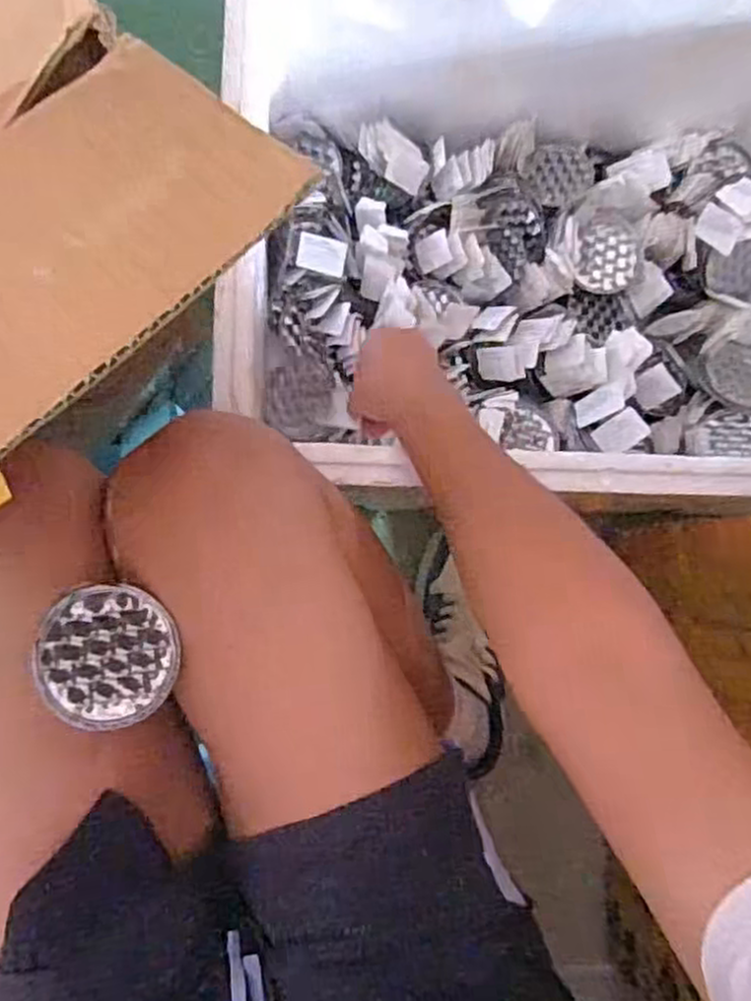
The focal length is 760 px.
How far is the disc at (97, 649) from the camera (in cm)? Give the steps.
Endpoints: (31, 658), (181, 658)
Physical size ≈ 8.3 cm
Size in pixels = 181 - 31 = 150 px
Distance = focal length * physical size / size in pixels = 760 * 8.3 / 150 = 42.1 cm
